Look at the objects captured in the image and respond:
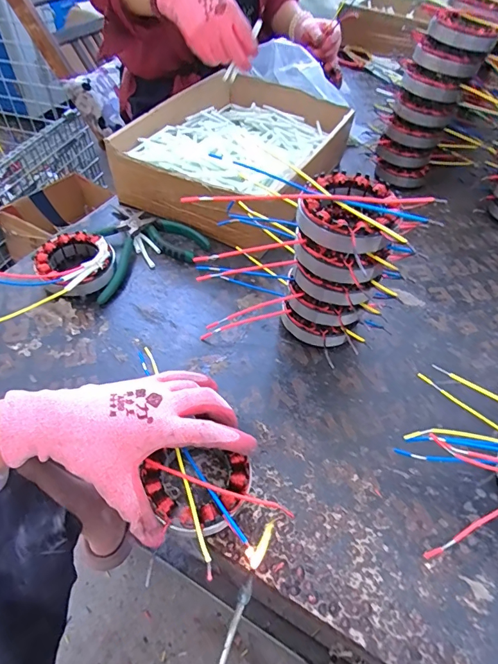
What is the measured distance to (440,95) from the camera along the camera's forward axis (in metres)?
0.568

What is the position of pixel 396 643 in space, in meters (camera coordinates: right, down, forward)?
(0.103, 0.217, 0.292)

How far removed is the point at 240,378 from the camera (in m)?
0.430

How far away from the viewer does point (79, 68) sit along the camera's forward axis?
107.5 centimetres

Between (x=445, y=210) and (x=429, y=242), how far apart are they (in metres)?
0.094

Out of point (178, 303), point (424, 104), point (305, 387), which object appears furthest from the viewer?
point (424, 104)

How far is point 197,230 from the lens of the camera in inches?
22.03

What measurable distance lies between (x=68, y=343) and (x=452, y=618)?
16.30 inches

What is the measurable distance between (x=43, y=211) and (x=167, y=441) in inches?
41.34

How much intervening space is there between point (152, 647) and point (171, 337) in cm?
62.3

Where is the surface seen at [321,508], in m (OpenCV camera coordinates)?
(0.060, 0.147, 0.349)

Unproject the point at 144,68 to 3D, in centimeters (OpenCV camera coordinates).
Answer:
(-22.8, -57.2, 91.0)

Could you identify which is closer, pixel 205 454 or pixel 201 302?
pixel 205 454

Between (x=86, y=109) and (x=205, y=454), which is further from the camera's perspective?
(x=86, y=109)

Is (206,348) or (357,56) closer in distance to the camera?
(206,348)

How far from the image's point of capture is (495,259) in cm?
58.1

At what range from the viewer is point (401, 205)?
35.3 centimetres

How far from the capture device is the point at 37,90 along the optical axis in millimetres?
1203

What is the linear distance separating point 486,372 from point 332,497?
22.9 centimetres

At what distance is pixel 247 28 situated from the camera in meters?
0.567

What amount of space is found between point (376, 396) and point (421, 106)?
432 millimetres

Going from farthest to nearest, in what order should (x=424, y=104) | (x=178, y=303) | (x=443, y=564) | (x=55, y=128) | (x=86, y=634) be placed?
(x=55, y=128)
(x=86, y=634)
(x=424, y=104)
(x=178, y=303)
(x=443, y=564)

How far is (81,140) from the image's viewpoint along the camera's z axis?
123.5 cm
